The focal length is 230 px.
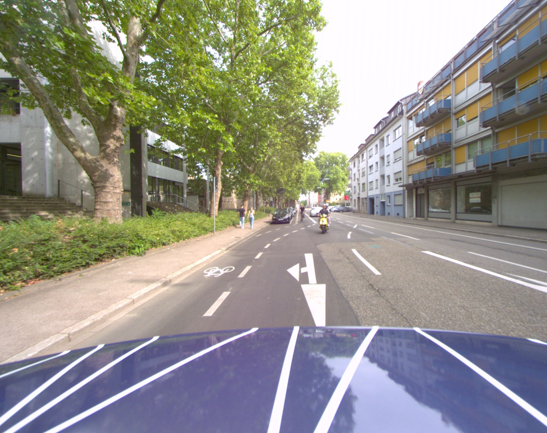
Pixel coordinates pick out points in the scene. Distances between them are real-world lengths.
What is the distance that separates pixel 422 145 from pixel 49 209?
1061 inches

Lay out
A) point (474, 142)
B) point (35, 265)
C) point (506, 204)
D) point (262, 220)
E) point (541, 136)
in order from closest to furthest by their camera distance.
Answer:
1. point (35, 265)
2. point (541, 136)
3. point (506, 204)
4. point (474, 142)
5. point (262, 220)

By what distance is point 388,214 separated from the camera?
3124 cm

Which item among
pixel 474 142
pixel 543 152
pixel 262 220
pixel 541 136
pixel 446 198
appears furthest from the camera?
pixel 262 220

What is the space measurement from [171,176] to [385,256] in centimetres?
3285

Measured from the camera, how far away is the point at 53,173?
14.9 metres

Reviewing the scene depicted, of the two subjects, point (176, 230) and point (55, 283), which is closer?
point (55, 283)

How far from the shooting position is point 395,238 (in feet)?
35.8

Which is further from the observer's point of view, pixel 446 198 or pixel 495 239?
pixel 446 198

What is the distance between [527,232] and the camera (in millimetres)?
11175

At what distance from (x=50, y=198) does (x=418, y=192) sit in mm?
28954

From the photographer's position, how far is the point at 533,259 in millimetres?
6362

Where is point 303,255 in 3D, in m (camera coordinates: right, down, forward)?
(1.10, 1.34, 8.07)

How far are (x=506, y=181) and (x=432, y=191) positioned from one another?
8.42m

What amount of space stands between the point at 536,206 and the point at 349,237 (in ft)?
33.4

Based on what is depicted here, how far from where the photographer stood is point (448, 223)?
1763 centimetres

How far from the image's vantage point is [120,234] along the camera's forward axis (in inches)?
264

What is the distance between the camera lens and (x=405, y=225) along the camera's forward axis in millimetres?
18526

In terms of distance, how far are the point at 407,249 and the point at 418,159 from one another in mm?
19130

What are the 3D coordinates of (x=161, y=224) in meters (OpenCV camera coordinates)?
(-4.83, 0.33, 10.87)

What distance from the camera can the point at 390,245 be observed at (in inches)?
359

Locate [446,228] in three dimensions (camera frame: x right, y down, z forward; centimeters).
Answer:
(1202, 87, 1504)
